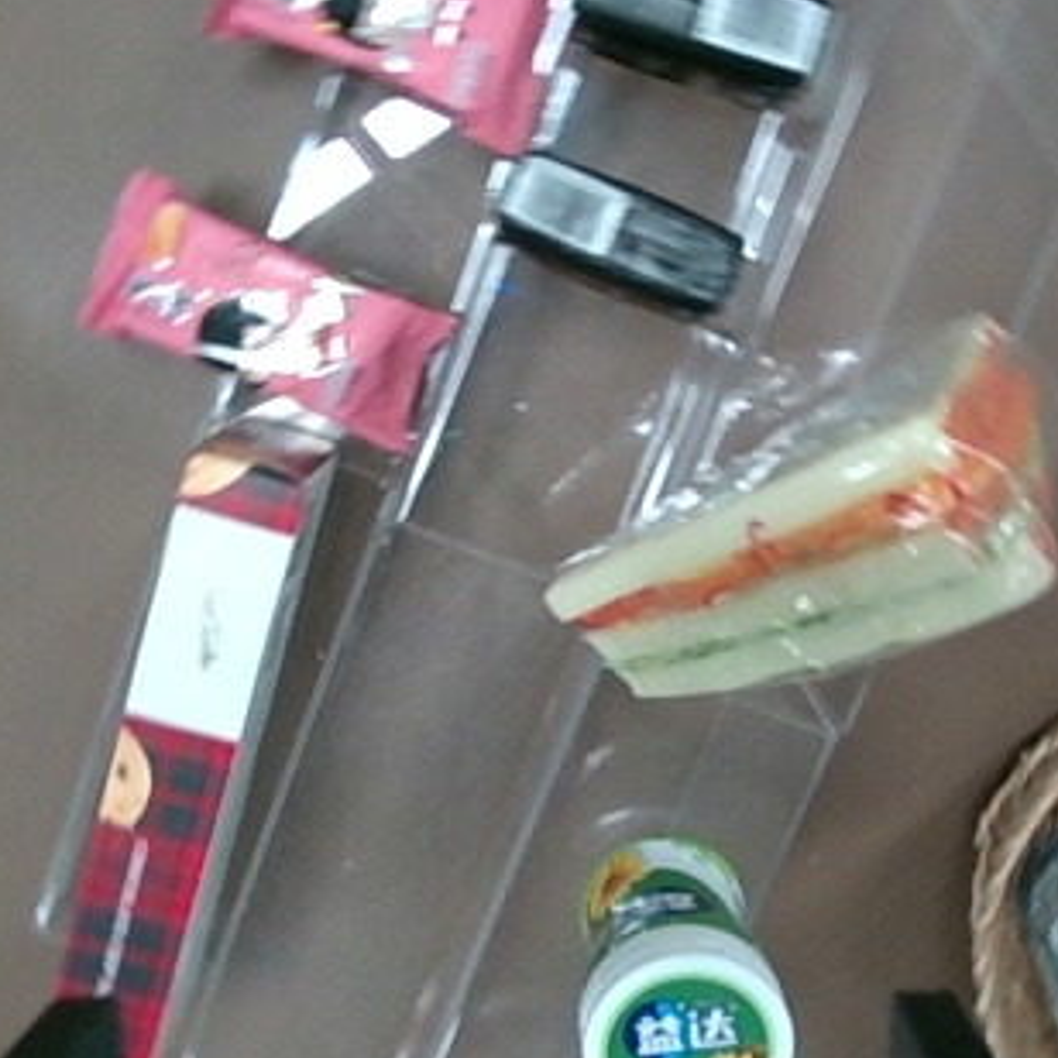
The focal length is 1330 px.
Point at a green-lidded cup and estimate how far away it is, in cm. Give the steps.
Pixel: (692, 1035)
Endpoints: (582, 992), (781, 992)
Apparent size = 781 - 582 = 199 px
Real size ~ 5.1 cm
Distance = focal length * real size / apparent size = 1330 * 5.1 / 199 = 34.1 cm
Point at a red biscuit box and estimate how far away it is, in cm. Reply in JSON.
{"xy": [176, 791], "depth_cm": 44.5}
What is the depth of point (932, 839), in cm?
57.6
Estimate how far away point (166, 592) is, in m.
0.431
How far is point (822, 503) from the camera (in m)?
0.310
